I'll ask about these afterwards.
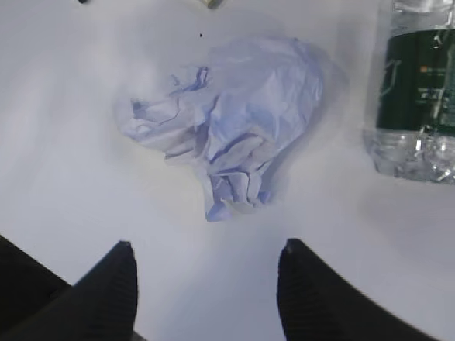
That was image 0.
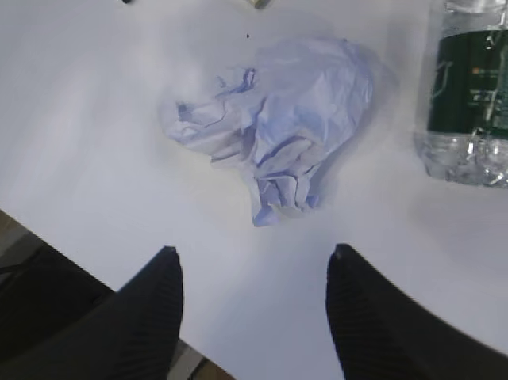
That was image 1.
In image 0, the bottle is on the right.
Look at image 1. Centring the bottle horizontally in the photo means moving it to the left.
